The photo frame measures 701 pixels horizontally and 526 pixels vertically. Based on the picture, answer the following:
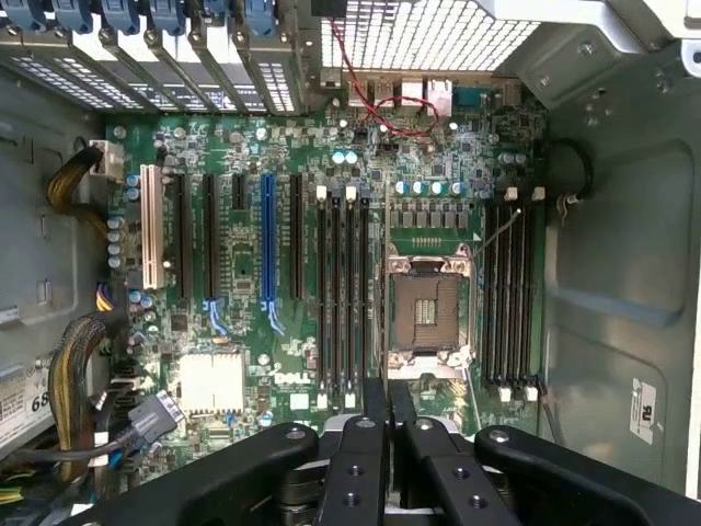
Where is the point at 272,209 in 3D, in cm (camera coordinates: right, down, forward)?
(-5.6, -4.2, 31.2)

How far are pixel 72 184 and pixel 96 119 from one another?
0.289 ft

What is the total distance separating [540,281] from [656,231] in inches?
4.45

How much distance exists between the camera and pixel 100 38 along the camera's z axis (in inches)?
7.73

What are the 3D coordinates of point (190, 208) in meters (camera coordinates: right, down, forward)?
(-0.115, -0.043, 0.310)

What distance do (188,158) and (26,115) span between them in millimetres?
97

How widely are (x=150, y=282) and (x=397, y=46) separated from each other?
0.731 ft

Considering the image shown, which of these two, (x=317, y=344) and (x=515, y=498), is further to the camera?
(x=317, y=344)

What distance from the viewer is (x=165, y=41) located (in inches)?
7.97

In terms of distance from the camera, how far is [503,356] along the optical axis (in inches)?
13.09

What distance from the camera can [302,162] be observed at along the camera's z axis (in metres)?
0.315

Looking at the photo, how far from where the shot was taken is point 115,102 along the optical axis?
28.2 centimetres

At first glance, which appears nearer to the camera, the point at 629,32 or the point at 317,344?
the point at 629,32

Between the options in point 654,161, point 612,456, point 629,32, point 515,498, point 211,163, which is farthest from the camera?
point 211,163

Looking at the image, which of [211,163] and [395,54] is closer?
[395,54]

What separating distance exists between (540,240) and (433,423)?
0.837ft

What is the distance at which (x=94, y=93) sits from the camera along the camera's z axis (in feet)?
0.860

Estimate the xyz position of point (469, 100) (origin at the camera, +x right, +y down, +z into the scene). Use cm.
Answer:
(8.8, -12.3, 31.4)

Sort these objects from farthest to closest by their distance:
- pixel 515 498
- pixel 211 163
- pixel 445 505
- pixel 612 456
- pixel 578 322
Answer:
pixel 211 163
pixel 578 322
pixel 612 456
pixel 515 498
pixel 445 505

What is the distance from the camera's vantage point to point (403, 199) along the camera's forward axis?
0.319m

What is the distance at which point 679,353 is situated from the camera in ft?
0.678

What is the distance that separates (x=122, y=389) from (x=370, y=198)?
8.87 inches

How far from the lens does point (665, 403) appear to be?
0.216 m
